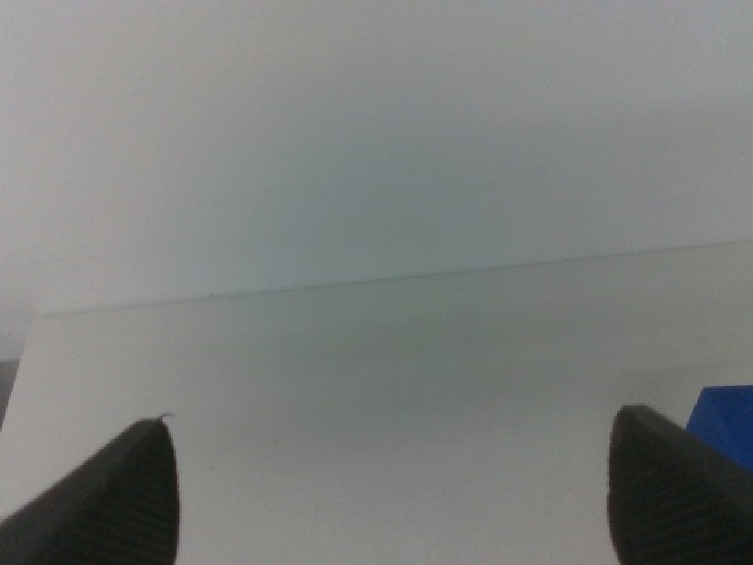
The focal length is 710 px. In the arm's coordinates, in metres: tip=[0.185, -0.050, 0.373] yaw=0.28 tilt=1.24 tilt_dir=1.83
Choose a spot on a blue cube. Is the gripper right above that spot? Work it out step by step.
Blue cube: at (750, 422)
Where the gripper would land: below the picture
Gap right in the picture ≈ 0.230 m
Gap up in the picture ≈ 0.195 m
Picture right, in the arm's axes = (cos(yaw), sin(yaw)) = (cos(0.28), sin(0.28)) = (0.961, 0.276)
Picture up, in the arm's axes = (-sin(yaw), cos(yaw)) = (-0.276, 0.961)
Move = gap right × picture right + gap up × picture up = 0.230 × (0.961, 0.276) + 0.195 × (-0.276, 0.961) = (0.167, 0.251) m
Goal = tip + move = (0.185, -0.050) + (0.167, 0.251) = (0.352, 0.201) m
Distance to move = √(0.167² + 0.251²) = 0.301 m
Lined up (within 0.02 m)? 0.301 ≥ 0.02, so no
